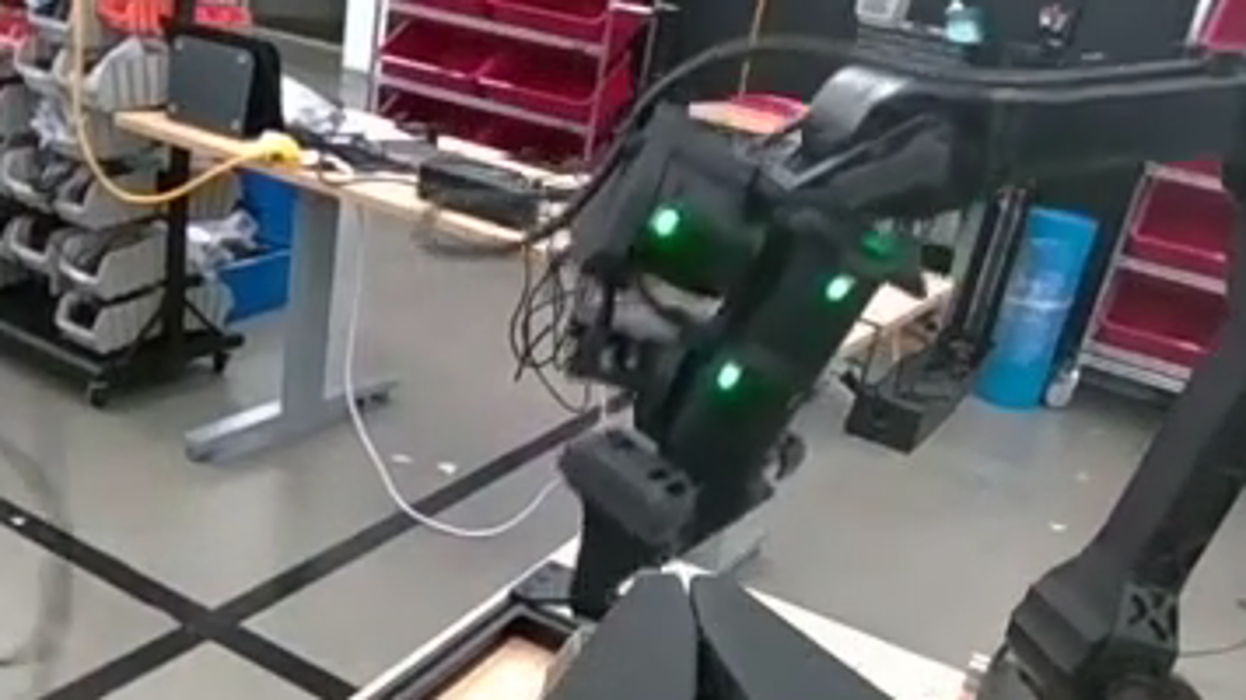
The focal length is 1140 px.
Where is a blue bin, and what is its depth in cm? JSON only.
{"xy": [1062, 232], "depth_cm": 401.8}
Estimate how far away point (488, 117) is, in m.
5.437
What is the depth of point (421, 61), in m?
5.464
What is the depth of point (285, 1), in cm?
553.5
